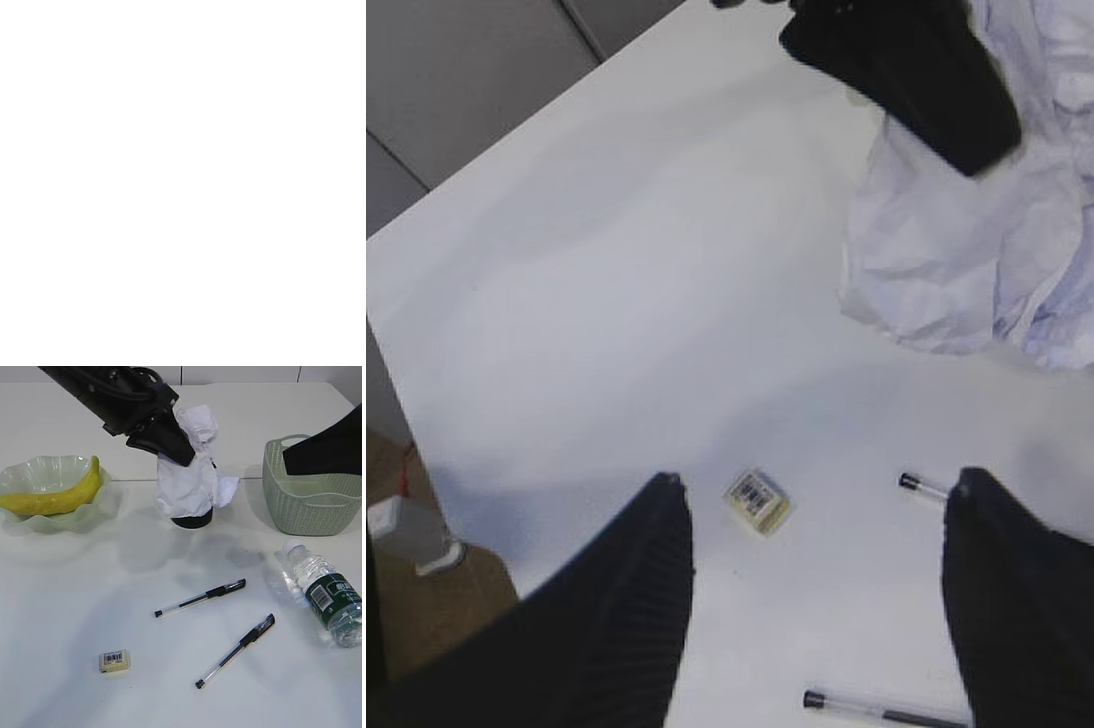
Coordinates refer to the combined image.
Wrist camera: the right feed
Q1. Would the eraser at (757,499) make it through a 7 cm-wide passage?
A1. yes

Q2. What's the distance from my viewpoint to the eraser at (757,499), in centimetres? Answer in a sentence.
A2. From where the picture was taken, the eraser at (757,499) is about 43.2 cm away.

